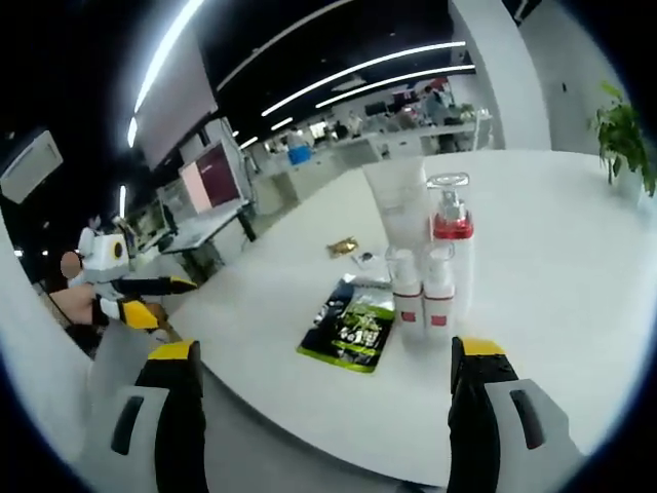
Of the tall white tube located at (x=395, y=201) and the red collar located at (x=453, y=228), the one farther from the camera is the tall white tube.
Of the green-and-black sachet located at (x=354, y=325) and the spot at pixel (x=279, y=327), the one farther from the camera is the spot at pixel (x=279, y=327).
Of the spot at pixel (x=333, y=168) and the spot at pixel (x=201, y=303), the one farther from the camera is the spot at pixel (x=333, y=168).
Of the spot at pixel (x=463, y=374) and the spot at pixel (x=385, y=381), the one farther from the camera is the spot at pixel (x=385, y=381).
